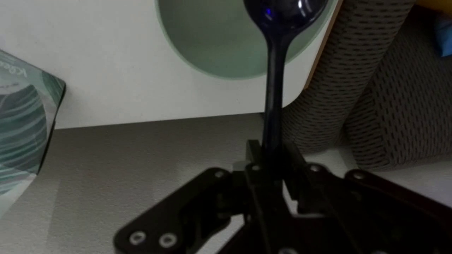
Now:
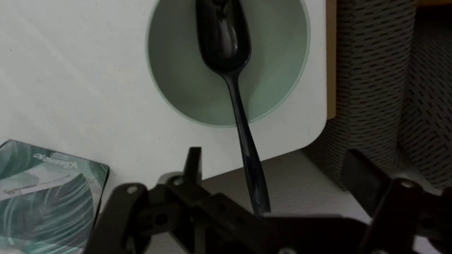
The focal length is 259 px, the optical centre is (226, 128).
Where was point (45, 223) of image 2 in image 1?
out of view
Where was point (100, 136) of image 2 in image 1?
[61, 45]
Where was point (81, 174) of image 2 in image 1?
[32, 85]
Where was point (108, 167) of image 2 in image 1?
[64, 83]
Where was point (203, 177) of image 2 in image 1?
[168, 118]
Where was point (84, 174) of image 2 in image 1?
[35, 86]
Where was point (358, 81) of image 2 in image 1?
[338, 61]
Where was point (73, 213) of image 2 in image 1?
[23, 131]
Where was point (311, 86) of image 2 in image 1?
[302, 56]
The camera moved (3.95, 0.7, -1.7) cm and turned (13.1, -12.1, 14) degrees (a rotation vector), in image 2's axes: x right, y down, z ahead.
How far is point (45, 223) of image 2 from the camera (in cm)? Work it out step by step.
Match in image 1: out of view, so can't triangulate
Estimated depth ≈ 23.6 cm
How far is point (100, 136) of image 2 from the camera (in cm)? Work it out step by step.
Match in image 1: (61, 45)
Lens distortion: small
Without the rotation = (61, 45) rotated by (-13.1, 12.1, -14) degrees = (127, 142)
Disparity in x = 127 − 100 = 27 px
Pixels from centre = 127 − 226 = -99 px
Depth = (focal length × move right − pixels from centre × move ahead) ÷ disparity = (259 × 3.95 − (-99) × (-1.7)) ÷ 27 = (1023.05 − 168.3) ÷ 27 = 854.75 ÷ 27 = 31.7 cm
